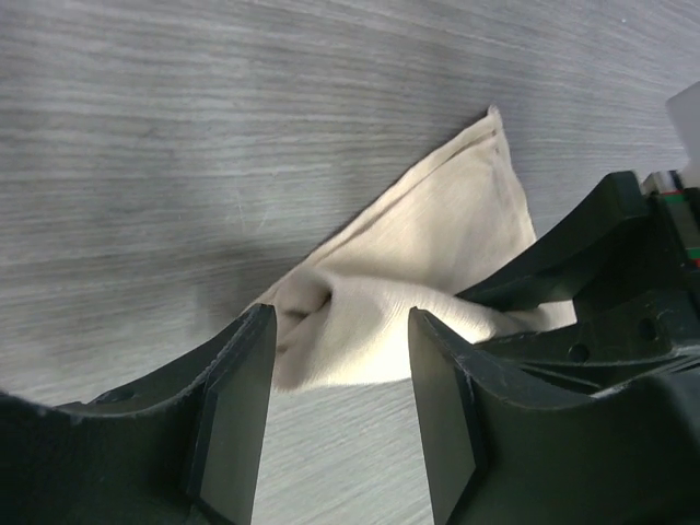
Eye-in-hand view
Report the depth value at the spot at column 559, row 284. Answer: 21 centimeters
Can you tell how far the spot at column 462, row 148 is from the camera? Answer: 24 centimeters
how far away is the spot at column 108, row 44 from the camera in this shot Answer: 13 centimeters
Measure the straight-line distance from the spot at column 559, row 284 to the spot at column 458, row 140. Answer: 9 centimeters
